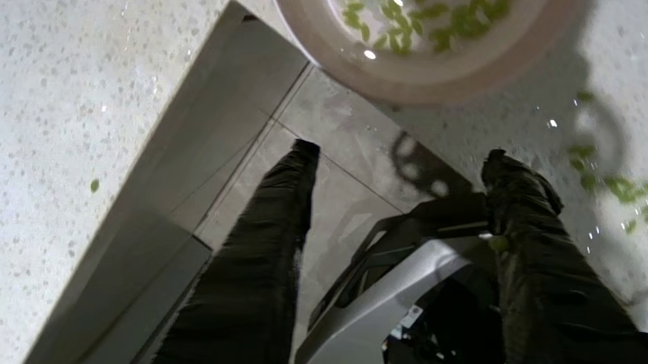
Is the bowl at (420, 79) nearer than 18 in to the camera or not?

yep

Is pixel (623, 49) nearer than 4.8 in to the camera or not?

nope

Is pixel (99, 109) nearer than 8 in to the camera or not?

nope

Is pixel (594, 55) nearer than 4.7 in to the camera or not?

nope

